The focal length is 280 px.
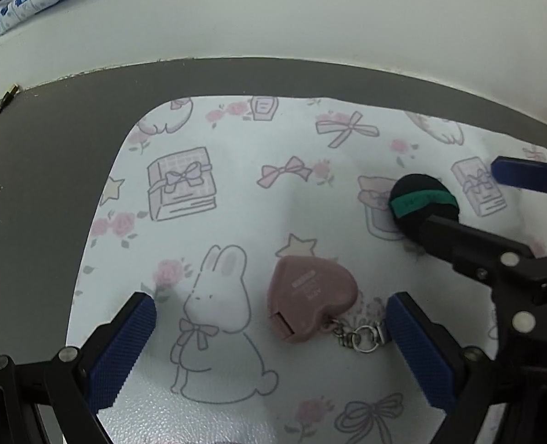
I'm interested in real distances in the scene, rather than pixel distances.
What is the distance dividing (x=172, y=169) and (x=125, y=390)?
0.386 ft

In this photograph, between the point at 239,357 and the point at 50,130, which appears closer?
the point at 239,357

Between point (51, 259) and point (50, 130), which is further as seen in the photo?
point (50, 130)

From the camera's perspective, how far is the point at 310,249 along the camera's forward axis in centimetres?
12.9

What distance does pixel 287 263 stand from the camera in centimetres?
10.5

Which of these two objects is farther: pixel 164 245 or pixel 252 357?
pixel 164 245

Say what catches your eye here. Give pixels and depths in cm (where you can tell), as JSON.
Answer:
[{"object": "grey tabletop", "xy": [13, 208]}, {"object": "keyring", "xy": [362, 333]}, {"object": "mat", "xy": [219, 148], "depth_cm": 15.4}, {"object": "pink heart", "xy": [310, 299], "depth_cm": 10.0}]

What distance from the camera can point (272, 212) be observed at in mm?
137

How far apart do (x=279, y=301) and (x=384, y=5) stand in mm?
200

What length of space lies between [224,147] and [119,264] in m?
0.086

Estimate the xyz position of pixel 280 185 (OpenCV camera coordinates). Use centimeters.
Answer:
(0.4, -1.9, 14.3)

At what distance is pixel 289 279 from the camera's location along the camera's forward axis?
102 millimetres

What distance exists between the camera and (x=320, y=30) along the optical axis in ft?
0.561

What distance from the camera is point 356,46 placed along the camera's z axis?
180 mm

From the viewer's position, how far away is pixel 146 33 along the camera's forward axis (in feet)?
0.561

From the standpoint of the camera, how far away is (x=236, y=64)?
19.2cm

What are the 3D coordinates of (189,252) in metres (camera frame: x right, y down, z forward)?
(-0.039, 0.014, 0.127)

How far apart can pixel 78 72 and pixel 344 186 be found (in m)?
0.268
